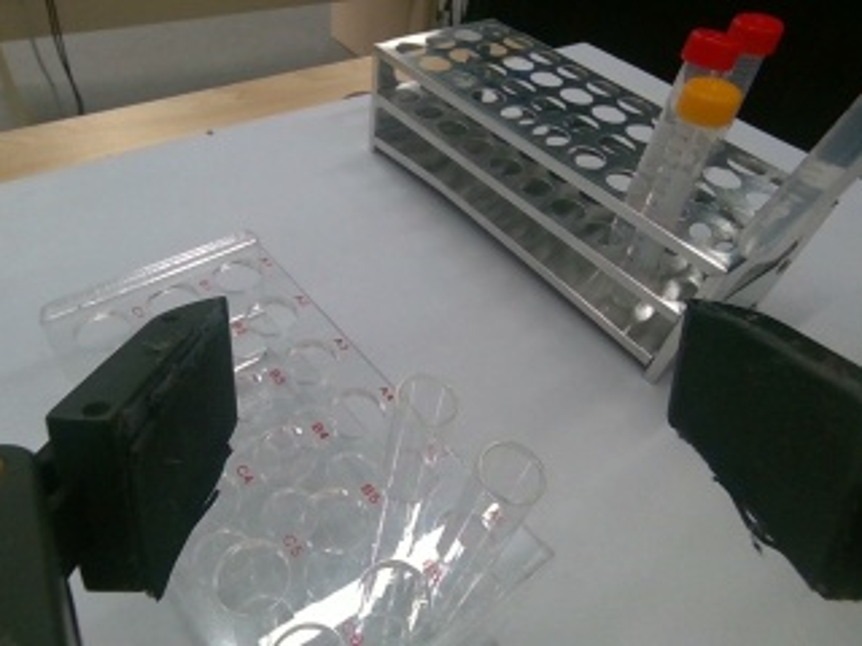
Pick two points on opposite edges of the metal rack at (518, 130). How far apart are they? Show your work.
Physical span ≈ 11.1 cm
Edges: (496, 238), (621, 89)
Span in pixels = √((621 - 496)² + (238 - 89)²) = 194 px
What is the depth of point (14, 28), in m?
1.261
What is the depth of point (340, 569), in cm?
14.2
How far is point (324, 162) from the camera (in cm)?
39.2
